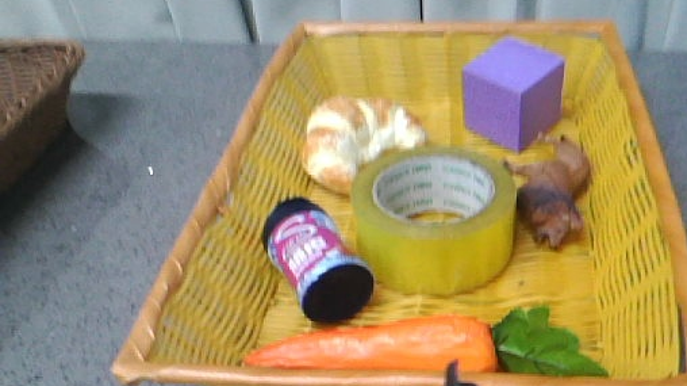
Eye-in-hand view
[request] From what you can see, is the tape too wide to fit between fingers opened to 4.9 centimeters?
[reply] Yep
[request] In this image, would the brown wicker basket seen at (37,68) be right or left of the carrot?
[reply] Left
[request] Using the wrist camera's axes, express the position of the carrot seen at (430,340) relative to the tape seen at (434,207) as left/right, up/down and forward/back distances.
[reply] 0.3 centimeters to the left, 8.2 centimeters down, 13.8 centimeters back
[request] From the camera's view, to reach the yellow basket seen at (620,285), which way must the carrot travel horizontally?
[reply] Right
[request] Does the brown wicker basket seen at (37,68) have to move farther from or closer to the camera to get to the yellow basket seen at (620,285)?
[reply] Closer
